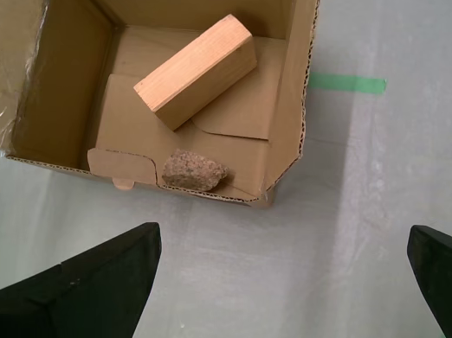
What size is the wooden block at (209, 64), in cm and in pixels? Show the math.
Real span ≈ 12.4 cm
Opposite edges: (151, 110), (250, 33)
Span in the image = √((250 − 151)² + (110 − 33)²) = 125 px
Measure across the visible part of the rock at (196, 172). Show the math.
Real span ≈ 6.2 cm
Opposite edges: (164, 164), (221, 178)
Span in the image = √((221 − 164)² + (178 − 164)²) = 59 px
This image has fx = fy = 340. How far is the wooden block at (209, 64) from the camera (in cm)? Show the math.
Distance = focal length × real span / span in the image = 340 × 12.4 / 125 = 33.7 cm
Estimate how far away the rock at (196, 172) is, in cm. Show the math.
Distance = focal length × real span / span in the image = 340 × 6.2 / 59 = 35.7 cm
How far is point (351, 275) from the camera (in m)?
0.34
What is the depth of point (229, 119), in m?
0.38
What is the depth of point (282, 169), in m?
0.22
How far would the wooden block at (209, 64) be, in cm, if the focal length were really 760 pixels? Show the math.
Distance = focal length × real span / span in the image = 760 × 12.4 / 125 = 75.4 cm
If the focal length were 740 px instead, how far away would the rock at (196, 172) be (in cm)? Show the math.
Distance = focal length × real span / span in the image = 740 × 6.2 / 59 = 77.8 cm
